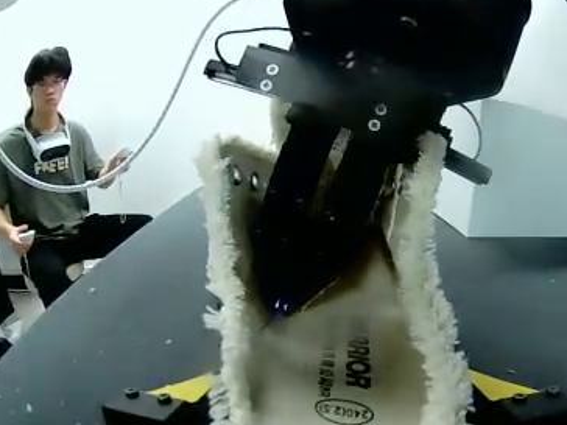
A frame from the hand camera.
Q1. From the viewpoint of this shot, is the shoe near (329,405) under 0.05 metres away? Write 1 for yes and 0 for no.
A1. 0

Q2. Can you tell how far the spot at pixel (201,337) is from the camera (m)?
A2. ~0.165 metres

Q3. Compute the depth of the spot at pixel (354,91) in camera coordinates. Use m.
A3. ~0.119 metres

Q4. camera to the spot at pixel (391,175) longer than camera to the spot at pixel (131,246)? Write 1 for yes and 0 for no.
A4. 0

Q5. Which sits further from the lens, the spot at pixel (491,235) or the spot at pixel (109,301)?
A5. The spot at pixel (491,235)

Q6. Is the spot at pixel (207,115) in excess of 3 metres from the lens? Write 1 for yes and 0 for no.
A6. 0

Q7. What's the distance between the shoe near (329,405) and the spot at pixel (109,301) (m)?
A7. ~0.184 metres

